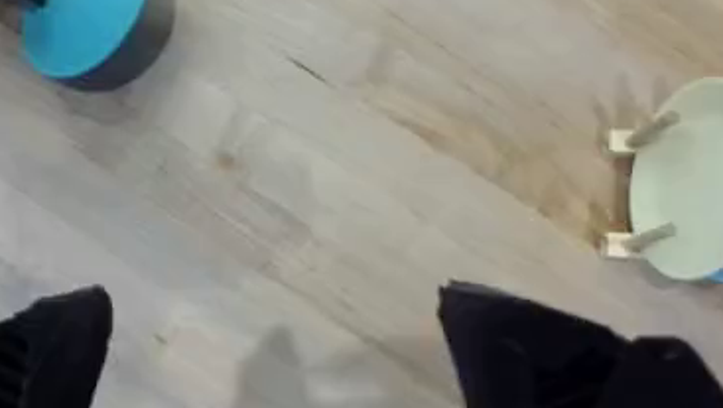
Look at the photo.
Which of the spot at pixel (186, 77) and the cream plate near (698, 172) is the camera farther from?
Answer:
The spot at pixel (186, 77) is farther.
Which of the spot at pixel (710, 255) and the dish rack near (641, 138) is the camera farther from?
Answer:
The dish rack near (641, 138) is farther.
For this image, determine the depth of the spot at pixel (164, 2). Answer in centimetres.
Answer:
It's 49.5 centimetres away.
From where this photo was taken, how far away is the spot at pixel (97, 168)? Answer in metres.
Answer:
0.488 metres from the camera.
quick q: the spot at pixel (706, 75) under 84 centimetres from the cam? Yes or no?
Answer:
yes
